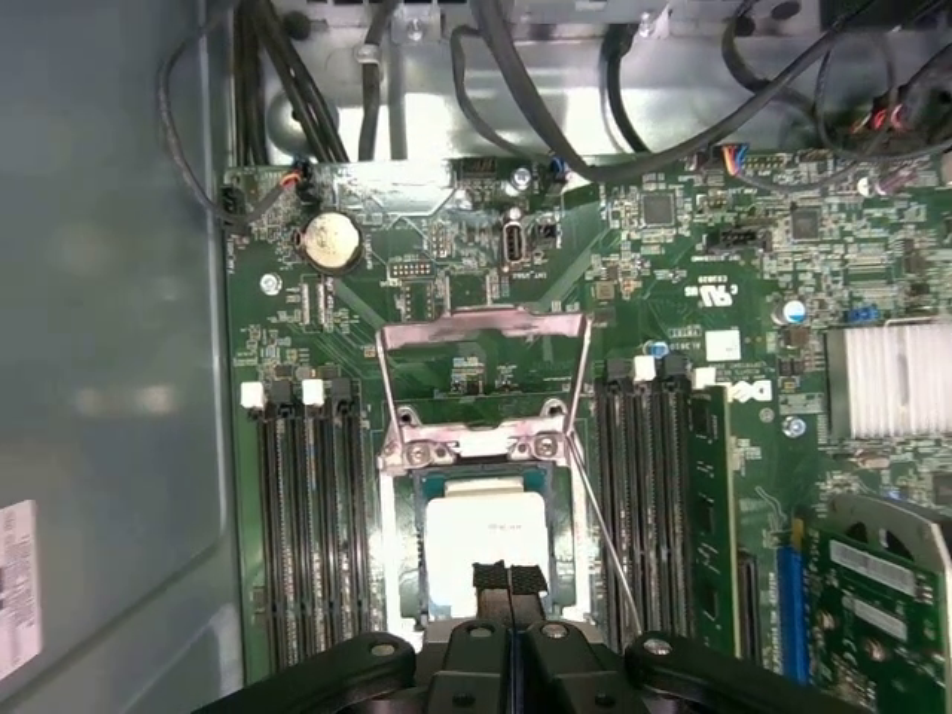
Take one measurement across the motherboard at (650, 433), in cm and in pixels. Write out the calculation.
Physical span: about 27.2 cm
Endpoints: (234, 433), (940, 433)
Span in pixels = 940 - 234 = 706 px
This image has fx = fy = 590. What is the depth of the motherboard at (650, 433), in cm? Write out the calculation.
Distance from the camera = focal length * physical span / span in pixels = 590 * 27.2 / 706 = 22.7 cm
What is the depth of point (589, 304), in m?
0.224
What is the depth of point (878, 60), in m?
0.243
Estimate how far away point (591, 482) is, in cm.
22.2
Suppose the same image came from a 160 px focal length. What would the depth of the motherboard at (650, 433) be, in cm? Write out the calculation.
Distance from the camera = focal length * physical span / span in pixels = 160 * 27.2 / 706 = 6.2 cm
